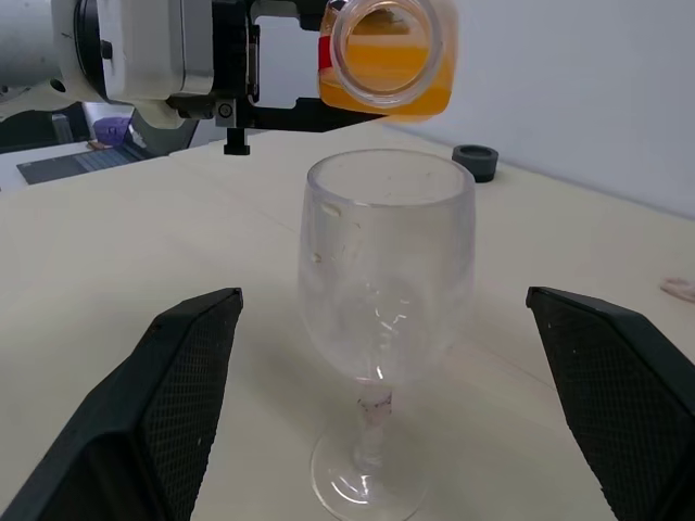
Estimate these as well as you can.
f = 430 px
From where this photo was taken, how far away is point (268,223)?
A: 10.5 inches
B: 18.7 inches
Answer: B
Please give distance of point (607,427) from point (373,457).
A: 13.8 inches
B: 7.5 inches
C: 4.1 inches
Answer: B
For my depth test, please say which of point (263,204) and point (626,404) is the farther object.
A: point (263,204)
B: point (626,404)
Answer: A
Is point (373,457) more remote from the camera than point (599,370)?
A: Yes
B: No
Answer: A
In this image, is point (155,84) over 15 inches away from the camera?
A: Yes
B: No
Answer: B
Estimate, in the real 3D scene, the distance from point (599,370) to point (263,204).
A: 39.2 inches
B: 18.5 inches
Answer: B
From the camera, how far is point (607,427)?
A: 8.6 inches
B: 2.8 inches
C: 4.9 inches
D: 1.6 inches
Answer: B
